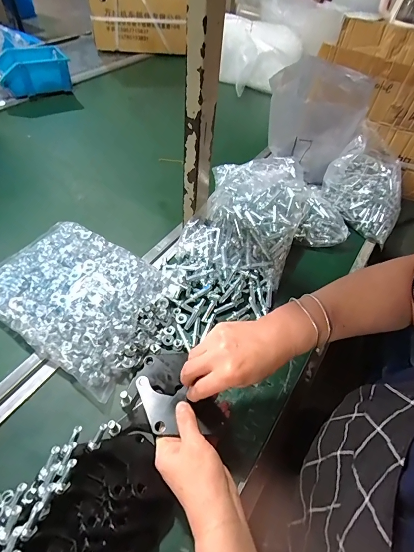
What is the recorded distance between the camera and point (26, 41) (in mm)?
1125

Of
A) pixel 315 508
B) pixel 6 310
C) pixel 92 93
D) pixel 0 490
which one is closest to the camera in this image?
pixel 315 508

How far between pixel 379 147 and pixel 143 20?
928 millimetres

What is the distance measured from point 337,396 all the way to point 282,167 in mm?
405

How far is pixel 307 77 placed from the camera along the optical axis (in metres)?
0.590

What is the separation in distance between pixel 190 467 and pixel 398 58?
0.949 meters

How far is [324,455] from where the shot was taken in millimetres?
287

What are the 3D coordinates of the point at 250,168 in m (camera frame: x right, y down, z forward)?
(0.086, -0.211, 0.628)

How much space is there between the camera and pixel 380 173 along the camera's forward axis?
2.052 feet

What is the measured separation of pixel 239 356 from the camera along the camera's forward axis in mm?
336

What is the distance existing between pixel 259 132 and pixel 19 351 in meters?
0.957

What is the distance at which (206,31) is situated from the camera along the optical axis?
32.8 cm

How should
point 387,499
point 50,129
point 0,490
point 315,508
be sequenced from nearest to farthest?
1. point 387,499
2. point 315,508
3. point 0,490
4. point 50,129

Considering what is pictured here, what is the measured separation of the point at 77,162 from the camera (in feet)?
2.342

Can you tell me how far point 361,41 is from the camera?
2.546 ft

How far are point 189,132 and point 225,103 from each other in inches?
27.85

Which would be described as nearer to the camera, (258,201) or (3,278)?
(3,278)

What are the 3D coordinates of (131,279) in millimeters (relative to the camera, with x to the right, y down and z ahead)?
(-108, 5, 476)

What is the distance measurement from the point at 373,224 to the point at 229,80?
2.350 feet

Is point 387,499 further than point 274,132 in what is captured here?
No

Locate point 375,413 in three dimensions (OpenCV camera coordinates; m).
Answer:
(0.136, 0.110, 0.267)

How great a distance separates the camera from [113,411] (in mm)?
422
